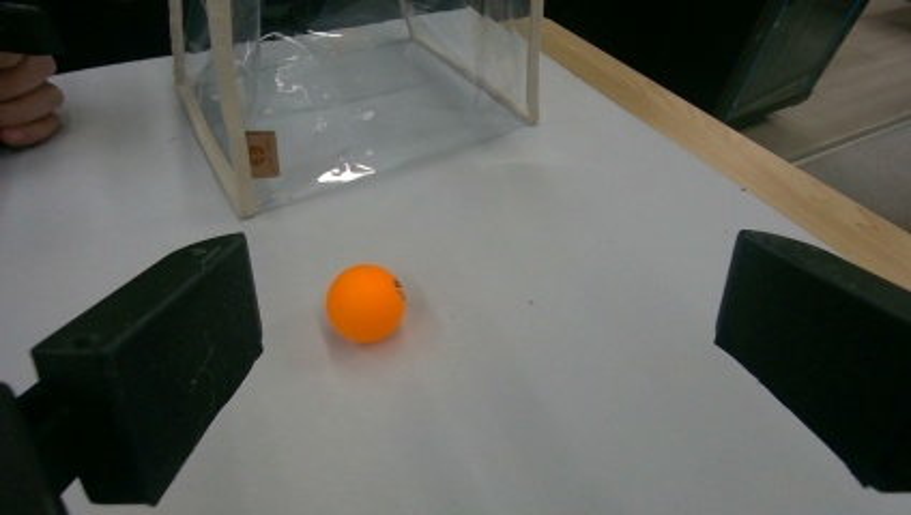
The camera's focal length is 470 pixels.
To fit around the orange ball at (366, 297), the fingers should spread 0.04 metres.
